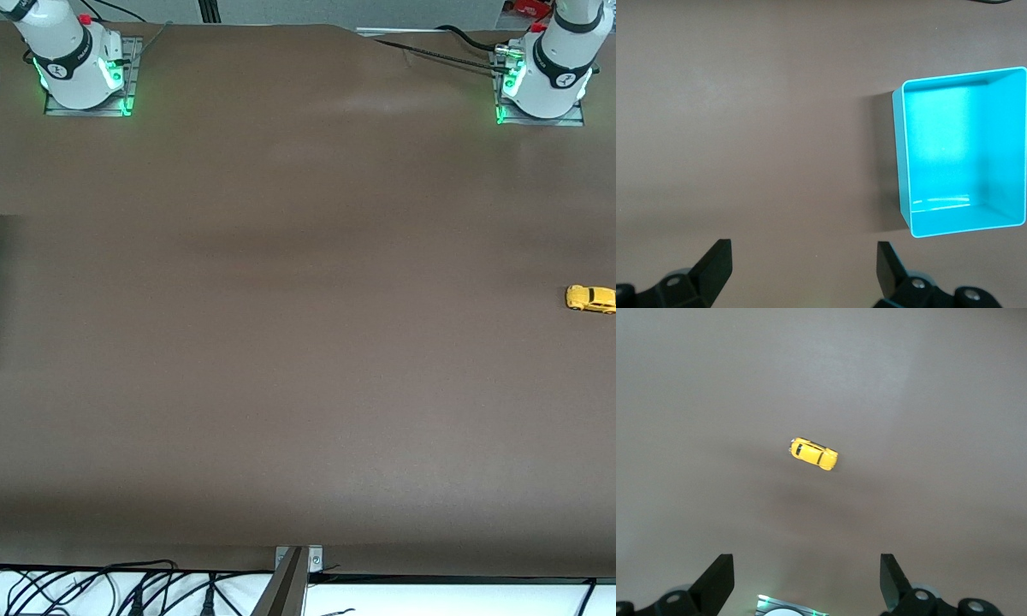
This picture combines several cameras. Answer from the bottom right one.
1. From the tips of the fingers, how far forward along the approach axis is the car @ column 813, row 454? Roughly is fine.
approximately 38 cm
